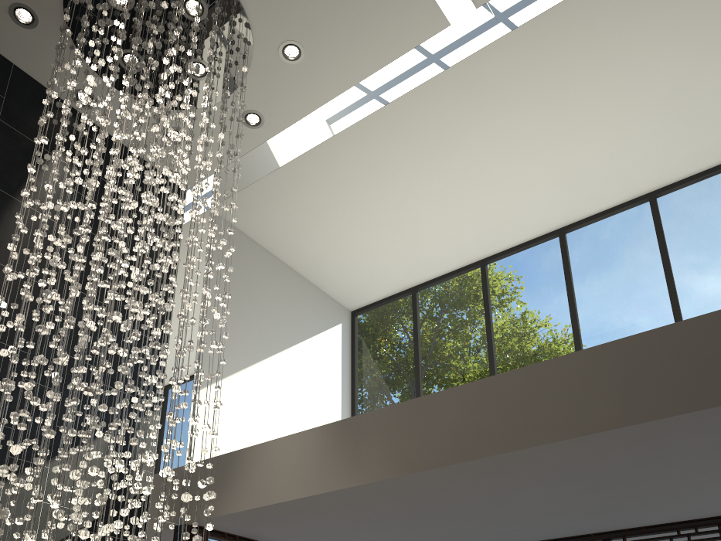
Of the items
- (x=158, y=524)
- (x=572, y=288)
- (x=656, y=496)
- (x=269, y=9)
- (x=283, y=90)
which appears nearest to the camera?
(x=158, y=524)

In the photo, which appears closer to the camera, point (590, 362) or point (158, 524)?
point (158, 524)

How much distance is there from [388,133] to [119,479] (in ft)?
11.7

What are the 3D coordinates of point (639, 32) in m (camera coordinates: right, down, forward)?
(2.00, -1.64, 5.34)

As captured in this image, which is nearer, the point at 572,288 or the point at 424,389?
the point at 572,288

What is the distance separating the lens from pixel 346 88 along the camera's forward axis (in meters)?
5.69

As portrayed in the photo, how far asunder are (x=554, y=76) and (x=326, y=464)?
3.46 m

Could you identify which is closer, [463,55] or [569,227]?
[463,55]

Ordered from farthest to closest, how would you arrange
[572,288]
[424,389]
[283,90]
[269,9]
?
1. [424,389]
2. [572,288]
3. [283,90]
4. [269,9]

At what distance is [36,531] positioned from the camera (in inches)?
159

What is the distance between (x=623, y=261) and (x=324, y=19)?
11.2 ft

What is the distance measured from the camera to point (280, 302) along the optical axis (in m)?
7.16

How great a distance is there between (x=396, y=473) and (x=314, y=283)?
4.03 m

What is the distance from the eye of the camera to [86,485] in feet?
10.00

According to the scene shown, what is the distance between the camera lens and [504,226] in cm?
703

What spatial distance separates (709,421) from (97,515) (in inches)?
125

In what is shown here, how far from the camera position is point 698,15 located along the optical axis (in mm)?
5233

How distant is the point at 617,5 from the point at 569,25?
327 millimetres

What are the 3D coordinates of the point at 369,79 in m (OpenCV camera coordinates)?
(0.07, -1.42, 5.63)

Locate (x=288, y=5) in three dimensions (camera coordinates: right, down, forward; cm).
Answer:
(-50, -177, 514)

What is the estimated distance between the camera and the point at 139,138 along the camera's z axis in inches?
171

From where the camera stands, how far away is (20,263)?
15.7ft

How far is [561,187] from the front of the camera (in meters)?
6.60
